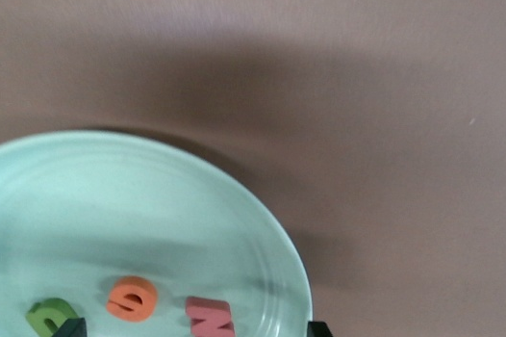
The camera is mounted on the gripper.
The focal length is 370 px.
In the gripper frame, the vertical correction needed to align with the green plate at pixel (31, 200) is 5.4 centimetres up.
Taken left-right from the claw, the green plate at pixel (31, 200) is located 8.3 centimetres left.
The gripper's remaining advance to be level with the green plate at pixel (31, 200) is 2.4 centimetres.
